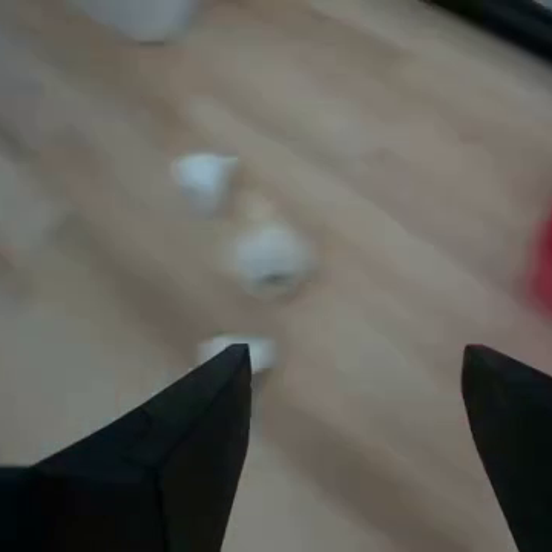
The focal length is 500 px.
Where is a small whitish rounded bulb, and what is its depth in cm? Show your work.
Location: (204, 170)
Edge pixels: (192, 204), (208, 154)
Size in the image = sqrt((208 - 192)^2 + (204 - 154)^2) = 52 px
Real size: about 3.2 cm
Depth = focal length * real size / size in the image = 500 * 3.2 / 52 = 30.8 cm
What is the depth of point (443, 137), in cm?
29.6
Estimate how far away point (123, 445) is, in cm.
6.3
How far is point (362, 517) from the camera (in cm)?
24.9
